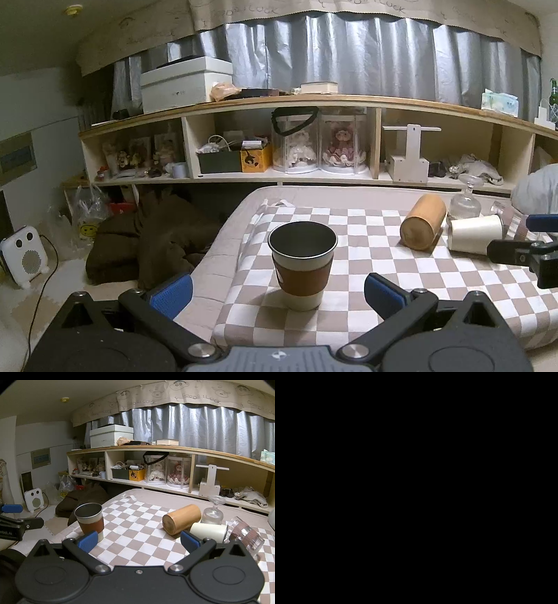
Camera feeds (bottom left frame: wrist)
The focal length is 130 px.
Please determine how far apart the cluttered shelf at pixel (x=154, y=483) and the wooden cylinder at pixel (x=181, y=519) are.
~60.3 cm.
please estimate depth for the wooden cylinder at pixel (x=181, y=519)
~36.6 cm.
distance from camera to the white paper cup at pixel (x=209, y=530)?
~29.7 cm.
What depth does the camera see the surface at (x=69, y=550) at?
~6.8 cm.
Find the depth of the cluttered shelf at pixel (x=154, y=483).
~94.3 cm.
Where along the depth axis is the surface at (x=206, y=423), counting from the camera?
~79.4 cm.
